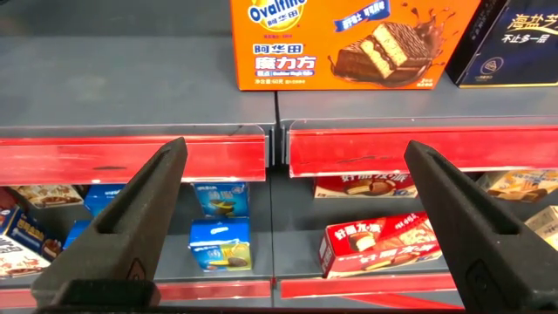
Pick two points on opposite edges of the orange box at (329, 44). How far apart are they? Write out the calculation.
Physical size ≈ 17.3 cm
Edge pixels: (234, 44), (456, 44)
Apparent size = 456 - 234 = 222 px
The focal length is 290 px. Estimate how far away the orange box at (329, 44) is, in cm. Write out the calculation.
Depth = focal length * physical size / apparent size = 290 * 17.3 / 222 = 22.6 cm
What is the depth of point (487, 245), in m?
0.074
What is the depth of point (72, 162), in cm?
23.4
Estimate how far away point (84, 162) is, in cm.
23.5
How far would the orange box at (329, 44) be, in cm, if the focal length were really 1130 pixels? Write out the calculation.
Depth = focal length * physical size / apparent size = 1130 * 17.3 / 222 = 88.1 cm
